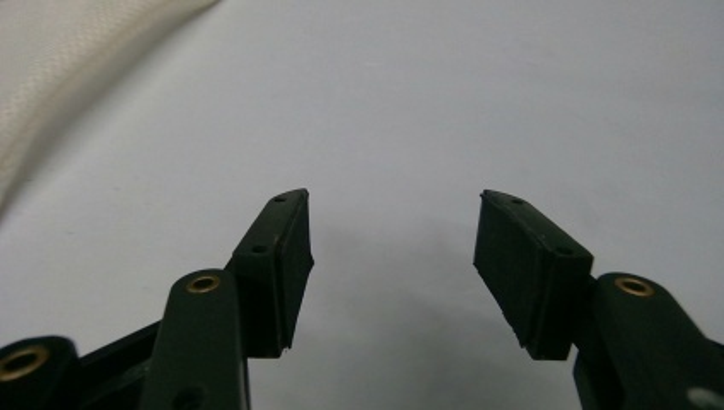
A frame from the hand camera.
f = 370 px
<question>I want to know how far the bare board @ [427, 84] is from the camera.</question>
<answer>0.196 m</answer>
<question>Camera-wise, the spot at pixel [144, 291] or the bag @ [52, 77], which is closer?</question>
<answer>The spot at pixel [144, 291]</answer>
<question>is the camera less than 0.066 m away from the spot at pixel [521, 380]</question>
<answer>No</answer>
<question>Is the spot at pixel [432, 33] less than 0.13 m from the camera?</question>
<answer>No</answer>
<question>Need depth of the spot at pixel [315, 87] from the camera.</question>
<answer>0.202 m</answer>
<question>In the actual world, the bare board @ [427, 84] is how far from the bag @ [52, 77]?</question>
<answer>0.222 m</answer>
